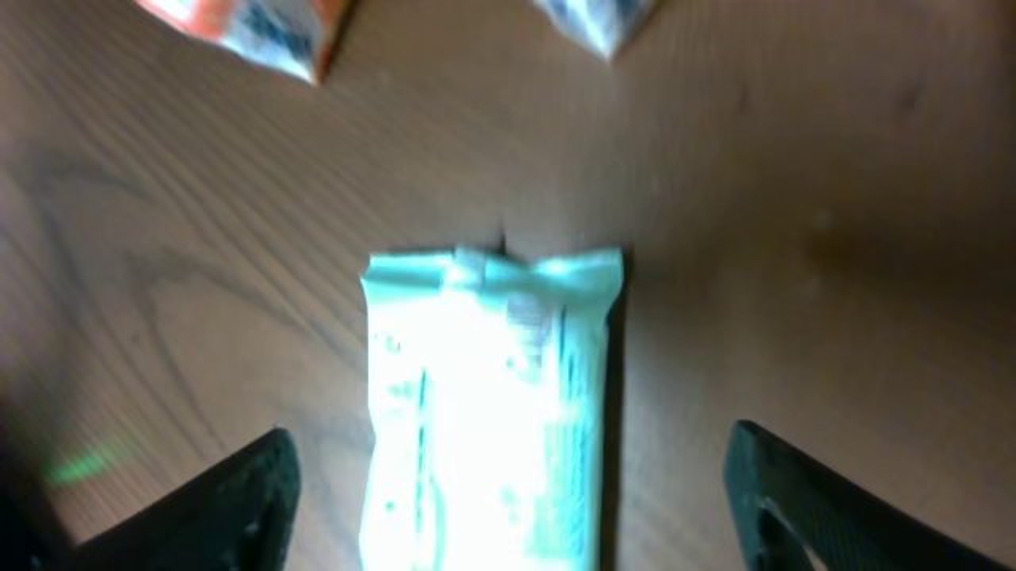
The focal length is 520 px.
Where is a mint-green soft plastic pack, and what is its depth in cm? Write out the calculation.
Pixel: (484, 324)
Opposite edges: (370, 408), (602, 411)
Span in pixels = sqrt((602 - 370)**2 + (411 - 408)**2) = 232 px
Actual span ~ 7.4 cm
Depth = focal length * actual span / span in pixels = 520 * 7.4 / 232 = 16.6 cm
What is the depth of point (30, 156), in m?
0.260
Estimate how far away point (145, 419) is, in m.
0.242
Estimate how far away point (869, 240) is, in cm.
13.3
